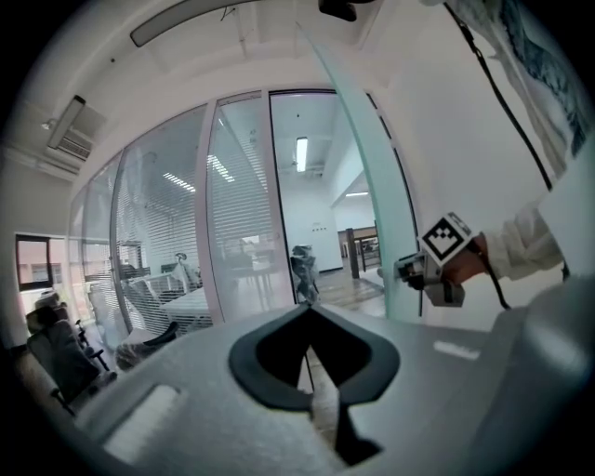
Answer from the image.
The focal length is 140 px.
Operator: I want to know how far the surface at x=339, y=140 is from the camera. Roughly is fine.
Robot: 238 cm
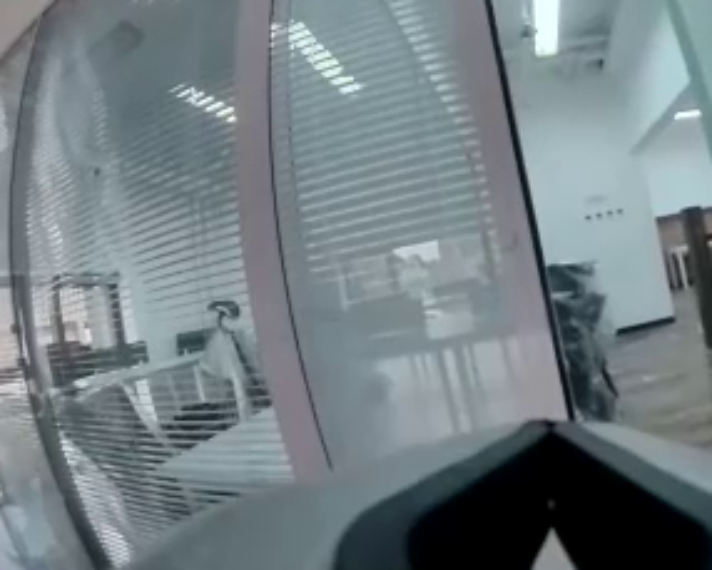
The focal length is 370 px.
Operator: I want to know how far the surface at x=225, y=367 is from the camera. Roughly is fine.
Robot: 77 cm
